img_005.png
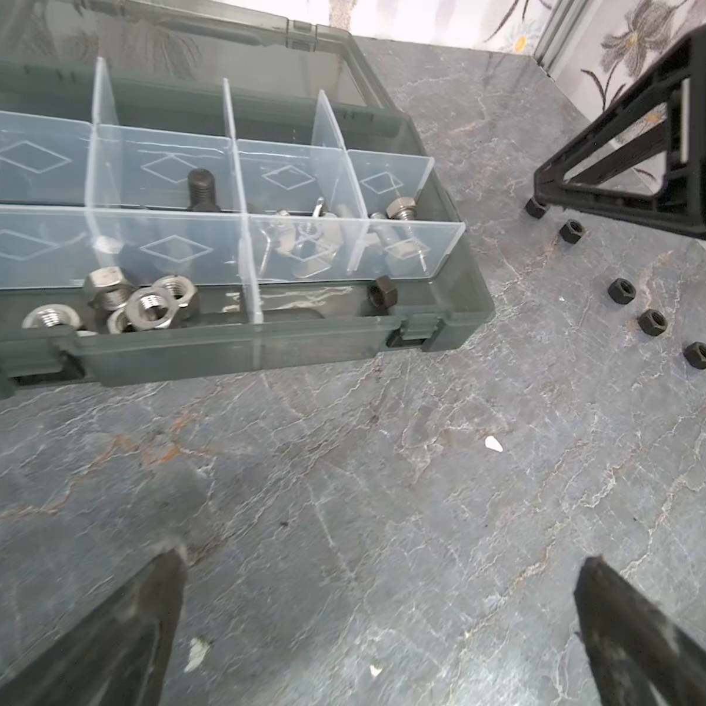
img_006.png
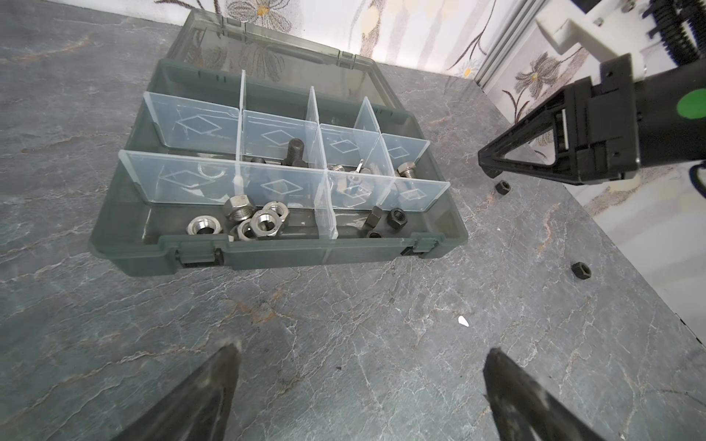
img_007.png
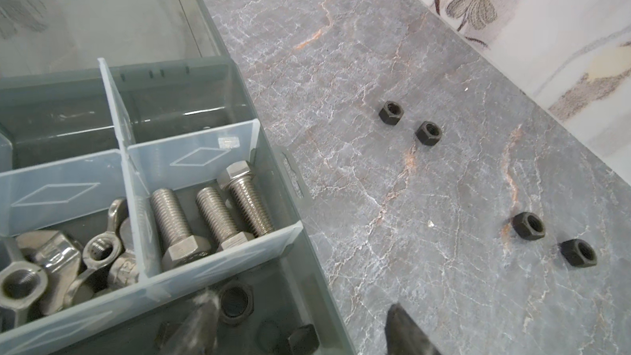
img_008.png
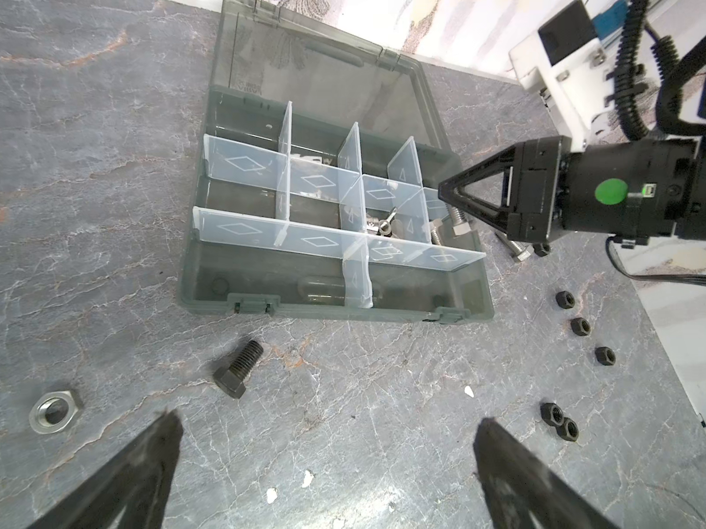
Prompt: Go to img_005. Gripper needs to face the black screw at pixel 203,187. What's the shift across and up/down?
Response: 0.105 m to the left, 0.062 m up

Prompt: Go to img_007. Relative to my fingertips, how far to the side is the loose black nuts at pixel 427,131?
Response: 0.133 m to the right

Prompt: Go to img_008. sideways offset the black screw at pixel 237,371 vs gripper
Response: 0.068 m to the left

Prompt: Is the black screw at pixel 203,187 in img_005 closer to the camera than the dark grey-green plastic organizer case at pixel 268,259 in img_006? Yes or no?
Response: no

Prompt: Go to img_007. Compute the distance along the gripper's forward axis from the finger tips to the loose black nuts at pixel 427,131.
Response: 0.194 m

